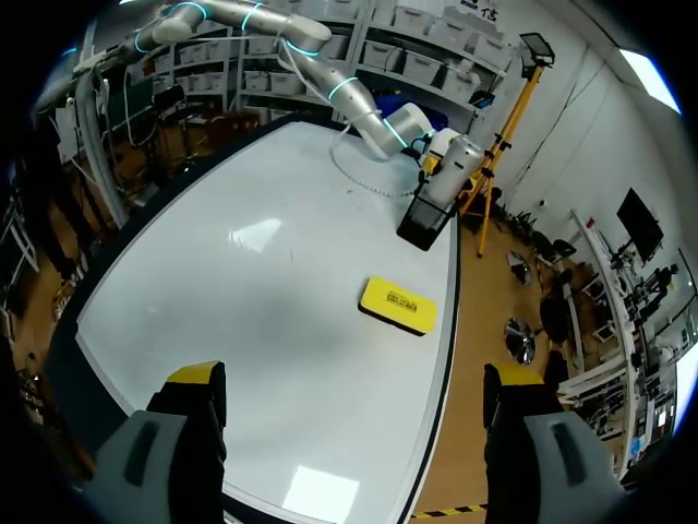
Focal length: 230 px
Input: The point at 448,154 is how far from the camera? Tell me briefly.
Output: About 11.1 inches from the camera.
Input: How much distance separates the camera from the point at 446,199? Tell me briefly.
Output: Its depth is about 13.4 inches.
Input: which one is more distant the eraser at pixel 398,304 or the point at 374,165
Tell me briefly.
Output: The point at 374,165 is further.
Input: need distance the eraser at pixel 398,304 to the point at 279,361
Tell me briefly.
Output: My estimate is 7.0 inches.
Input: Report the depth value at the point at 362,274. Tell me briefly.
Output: It's about 14.2 inches away.
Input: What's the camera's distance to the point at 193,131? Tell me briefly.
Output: 75.8 inches.
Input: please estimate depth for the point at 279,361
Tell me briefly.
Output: Looks like 10.0 inches.
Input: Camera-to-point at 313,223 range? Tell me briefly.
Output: The depth is 15.8 inches.
